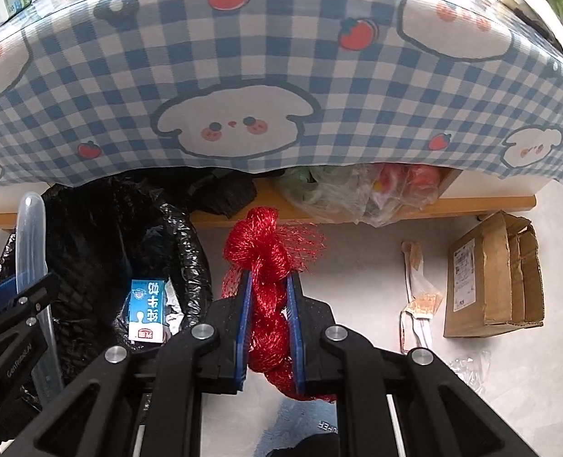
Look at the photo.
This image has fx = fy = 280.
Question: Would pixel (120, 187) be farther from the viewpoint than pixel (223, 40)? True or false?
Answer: True

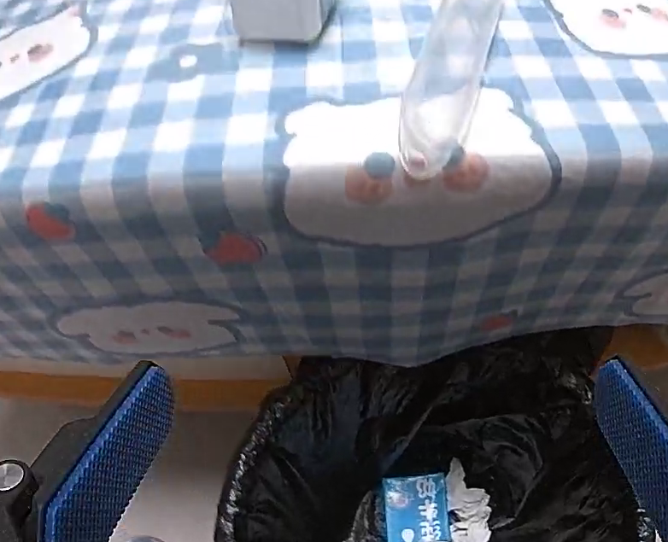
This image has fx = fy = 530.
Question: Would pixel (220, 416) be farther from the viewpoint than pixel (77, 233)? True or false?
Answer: True

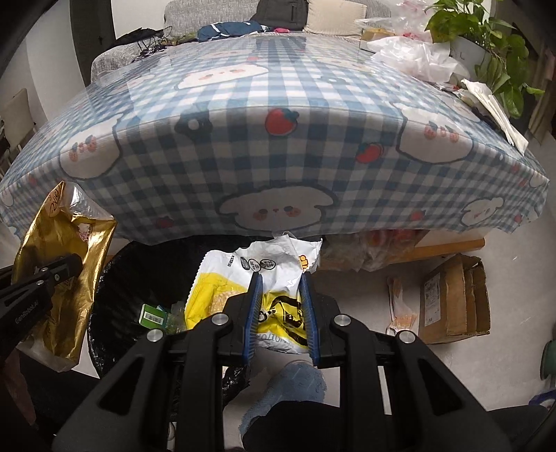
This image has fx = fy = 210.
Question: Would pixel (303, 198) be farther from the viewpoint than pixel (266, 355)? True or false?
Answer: False

